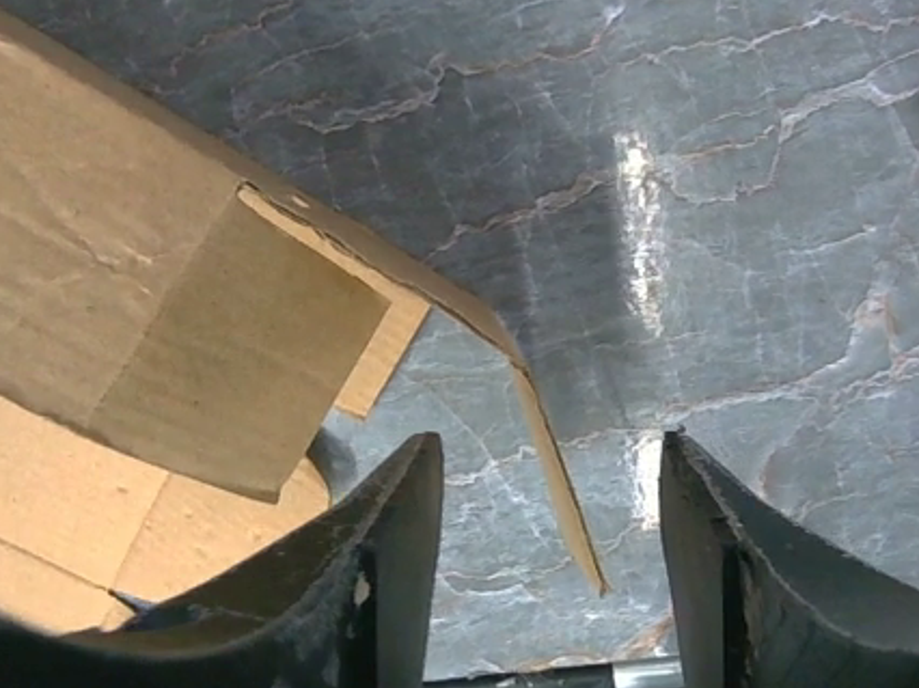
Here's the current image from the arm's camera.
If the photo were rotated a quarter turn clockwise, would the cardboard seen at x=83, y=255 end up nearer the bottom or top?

top

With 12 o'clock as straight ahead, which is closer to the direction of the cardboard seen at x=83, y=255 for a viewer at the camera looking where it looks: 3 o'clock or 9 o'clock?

9 o'clock

